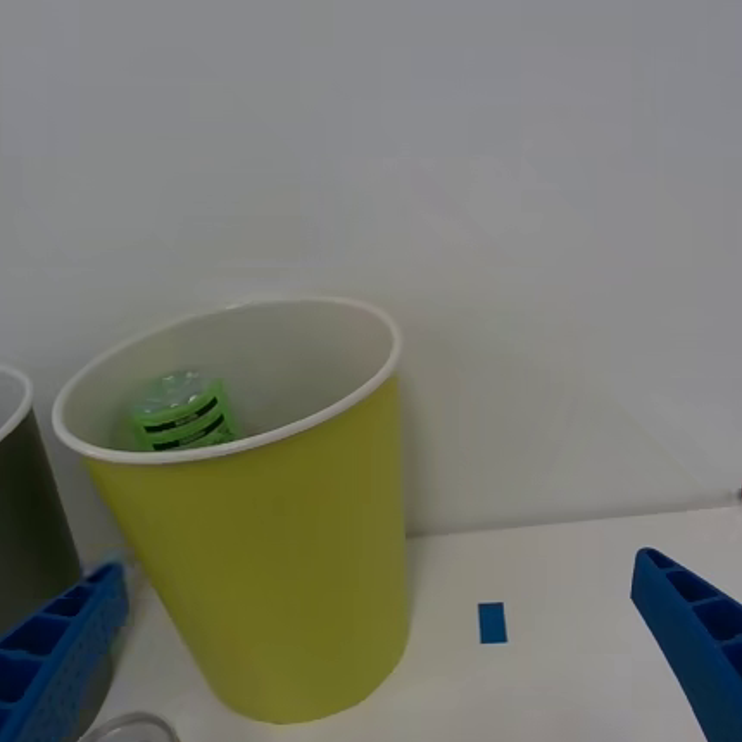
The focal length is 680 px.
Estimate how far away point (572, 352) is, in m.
0.504
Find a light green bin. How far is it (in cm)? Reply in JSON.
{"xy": [289, 585], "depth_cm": 37.8}
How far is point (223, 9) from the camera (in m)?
0.407
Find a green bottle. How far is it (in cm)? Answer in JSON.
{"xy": [182, 409], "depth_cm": 43.9}
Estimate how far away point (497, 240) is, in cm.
46.3
